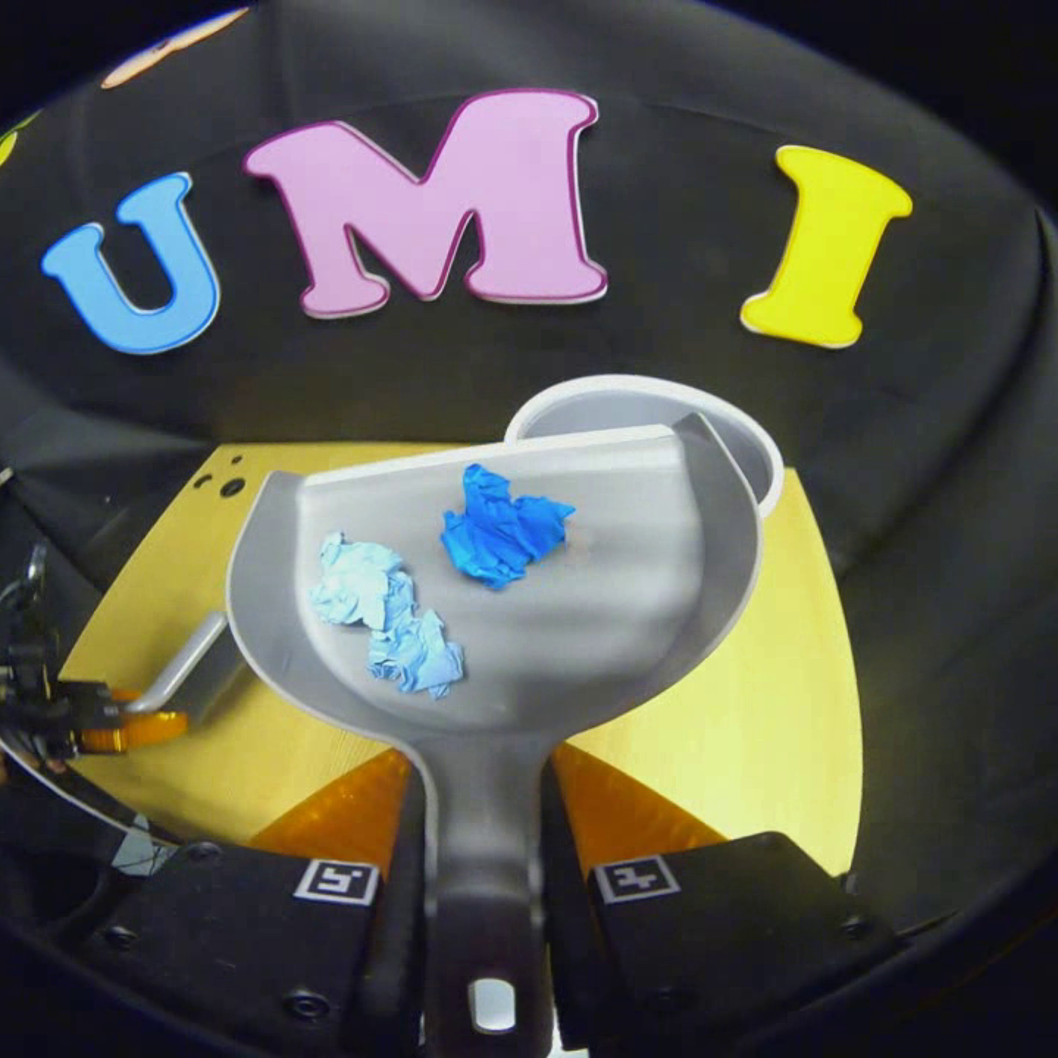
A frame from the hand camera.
[request] To slide the broom @ (191, 669) horizontally in the image until it touches the dark blue paper wad @ (503, 529), which way does the broom @ (191, 669) move, left or right?
[reply] Right
[request] To move the broom @ (191, 669) off the picture by the shortest route, should it be slid right or left?
[reply] Left
[request] If pixel size alone were used to judge real size, would that method underestimate or overestimate the grey dustpan @ (616, 588) relative to the broom @ (191, 669)?
[reply] Overestimate
